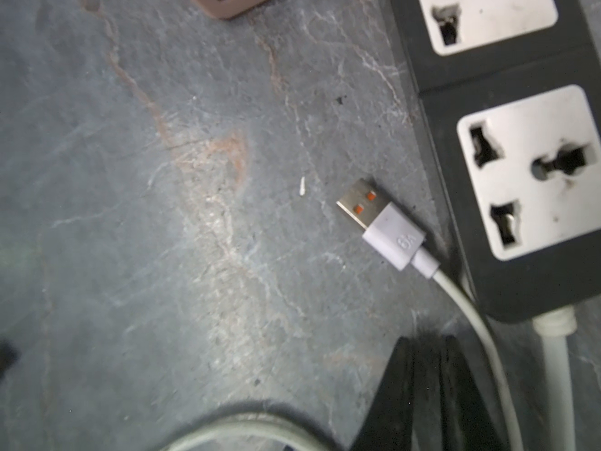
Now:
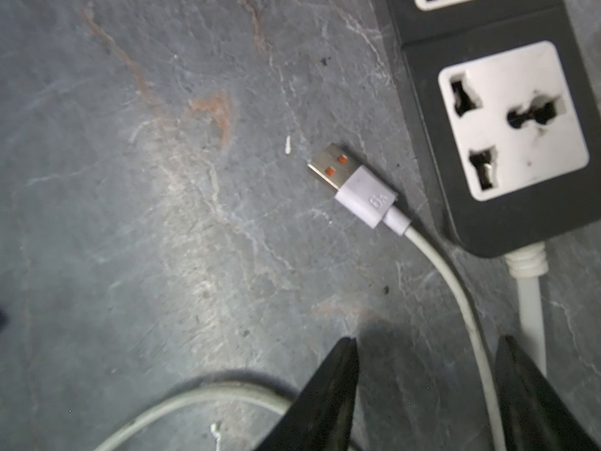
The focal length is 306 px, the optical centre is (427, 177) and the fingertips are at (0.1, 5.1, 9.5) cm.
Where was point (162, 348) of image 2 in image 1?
[174, 395]
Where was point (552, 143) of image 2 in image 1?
[581, 196]
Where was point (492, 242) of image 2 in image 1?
[515, 306]
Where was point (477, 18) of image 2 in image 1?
[498, 62]
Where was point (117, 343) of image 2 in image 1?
[130, 389]
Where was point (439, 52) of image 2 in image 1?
[457, 99]
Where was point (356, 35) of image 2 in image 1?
[372, 72]
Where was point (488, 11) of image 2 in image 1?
[510, 54]
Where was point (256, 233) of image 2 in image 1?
[269, 278]
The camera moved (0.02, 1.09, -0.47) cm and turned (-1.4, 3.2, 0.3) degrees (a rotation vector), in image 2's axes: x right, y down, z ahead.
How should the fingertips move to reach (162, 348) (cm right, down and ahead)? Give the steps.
Match in image 1: (174, 395)
Lens distortion: small
Without the rotation = (174, 395) rotated by (1.4, -3.2, -0.3) degrees = (150, 396)
Disparity in y = 396 − 348 = 48 px
Pixels from centre = 396 − 177 = 219 px
Depth = (focal length × move down − pixels from centre × move ahead) ÷ disparity = (306 × 1.09 − 219 × (-0.47)) ÷ 48 = (333.54 − (-102.93)) ÷ 48 = 436.47 ÷ 48 = 9.1 cm
Right of the camera ≈ -7.9 cm
Down from the camera ≈ 4.8 cm
Offset = (right, down, depth) − fingertips = (-7.9, 4.8, 9.1) − (0.1, 5.1, 9.5) = (-8.0, -0.3, -0.4) cm
Would closing now pinch that exact spot? no
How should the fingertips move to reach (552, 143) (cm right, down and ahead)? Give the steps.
Match in image 1: (581, 196)
Lens distortion: small
Without the rotation = (581, 196) rotated by (1.4, -3.2, -0.3) degrees = (560, 187)
Disparity in y = 187 − 143 = 44 px
Pixels from centre = 187 − 177 = 10 px
Depth = (focal length × move down − pixels from centre × move ahead) ÷ disparity = (306 × 1.09 − 10 × (-0.47)) ÷ 44 = (333.54 − (-4.7)) ÷ 44 = 338.24 ÷ 44 = 7.7 cm
Right of the camera = (x − centre x) × depth ÷ focal length = (552 − 427) × 7.7 ÷ 306 = 3.1 cm
Down from the camera = (y − centre y) × depth ÷ focal length = (143 − 177) × 7.7 ÷ 306 = -0.9 cm
Offset = (right, down, depth) − fingertips = (3.1, -0.9, 7.7) − (0.1, 5.1, 9.5) = (3.0, -6.0, -1.8) cm
Would closing now pinch that exact spot? no
